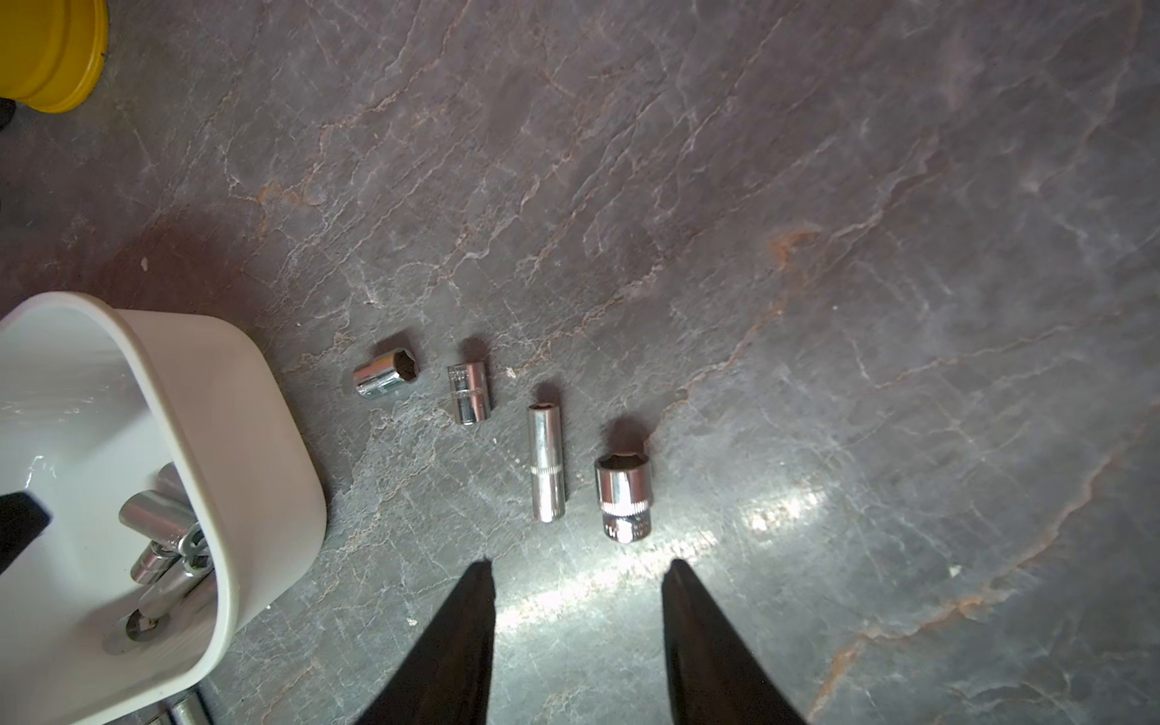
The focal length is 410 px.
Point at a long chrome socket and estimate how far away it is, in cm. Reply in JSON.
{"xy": [545, 464], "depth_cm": 18.0}
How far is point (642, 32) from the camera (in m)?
0.169
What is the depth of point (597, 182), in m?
0.178
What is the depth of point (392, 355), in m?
0.191
